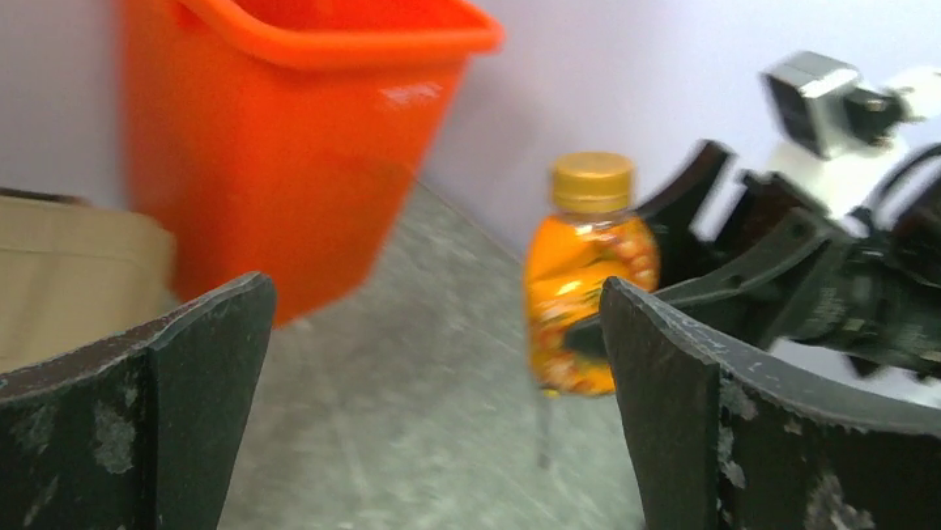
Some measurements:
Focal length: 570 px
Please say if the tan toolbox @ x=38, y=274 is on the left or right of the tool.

Confirmed: left.

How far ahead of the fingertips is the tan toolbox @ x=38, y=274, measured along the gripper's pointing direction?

It's 4.5 inches.

